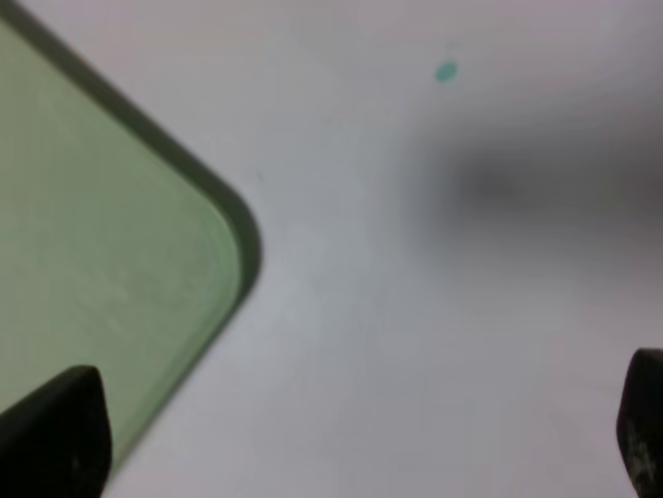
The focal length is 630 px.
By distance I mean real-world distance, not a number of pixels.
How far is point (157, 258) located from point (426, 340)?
0.124 meters

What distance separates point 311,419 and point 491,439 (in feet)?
0.264

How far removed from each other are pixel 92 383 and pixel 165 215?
0.537ft

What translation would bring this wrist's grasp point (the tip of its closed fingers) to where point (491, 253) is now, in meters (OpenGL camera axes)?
(0.061, 0.030, -0.140)

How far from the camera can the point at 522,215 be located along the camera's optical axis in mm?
259

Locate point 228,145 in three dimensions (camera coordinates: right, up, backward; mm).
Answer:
(-47, 47, -271)

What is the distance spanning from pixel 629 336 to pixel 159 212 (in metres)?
0.206

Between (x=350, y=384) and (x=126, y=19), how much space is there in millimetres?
184

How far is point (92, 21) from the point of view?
0.269 metres

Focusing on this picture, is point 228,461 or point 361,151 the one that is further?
point 228,461

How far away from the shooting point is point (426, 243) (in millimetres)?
266

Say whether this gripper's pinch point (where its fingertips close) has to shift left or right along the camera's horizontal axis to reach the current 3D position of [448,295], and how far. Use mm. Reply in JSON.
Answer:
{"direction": "right", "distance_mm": 44}

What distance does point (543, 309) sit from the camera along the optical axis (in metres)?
0.265

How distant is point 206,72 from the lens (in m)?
0.266

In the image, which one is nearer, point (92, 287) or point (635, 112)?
point (635, 112)

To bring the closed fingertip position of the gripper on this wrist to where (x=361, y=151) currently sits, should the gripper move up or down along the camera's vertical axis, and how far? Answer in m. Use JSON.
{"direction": "up", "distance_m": 0.073}

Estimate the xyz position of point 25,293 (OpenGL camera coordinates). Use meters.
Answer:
(-0.144, -0.018, -0.293)

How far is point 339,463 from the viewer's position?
290 mm

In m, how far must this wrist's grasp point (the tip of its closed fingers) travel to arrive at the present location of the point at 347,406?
0.165

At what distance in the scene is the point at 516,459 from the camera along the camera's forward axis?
0.277 meters

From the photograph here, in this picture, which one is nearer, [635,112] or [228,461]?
[635,112]

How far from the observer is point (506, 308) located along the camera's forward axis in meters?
0.267

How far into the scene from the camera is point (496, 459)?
0.913 ft

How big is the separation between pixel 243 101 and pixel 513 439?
0.611ft

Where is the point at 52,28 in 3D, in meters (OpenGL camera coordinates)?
(-0.122, 0.097, -0.272)
